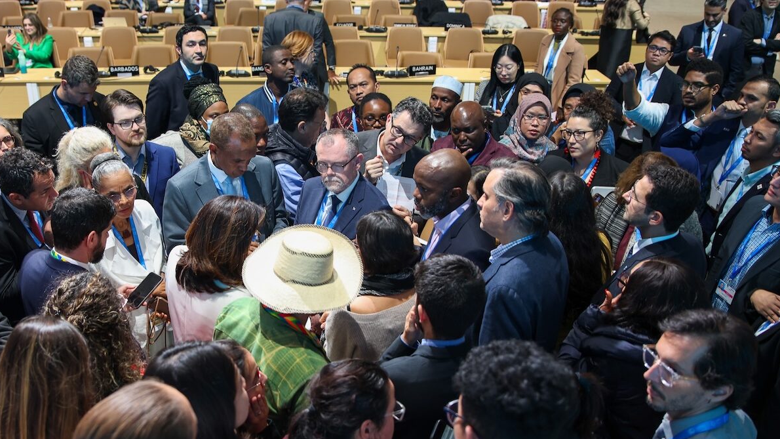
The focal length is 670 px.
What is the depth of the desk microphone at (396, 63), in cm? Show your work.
Edge pixels: (398, 49), (398, 77)
Physical size across the line of sight: about 32.0 cm
Size in pixels = 77 - 49 = 28 px
Distance = focal length * physical size / size in pixels = 670 * 32.0 / 28 = 765.7 cm
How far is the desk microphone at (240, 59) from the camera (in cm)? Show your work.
Edge pixels: (238, 43), (238, 77)
Physical size across the line of sight: about 38.4 cm
Size in pixels = 77 - 43 = 34 px
Distance = focal length * physical size / size in pixels = 670 * 38.4 / 34 = 756.7 cm
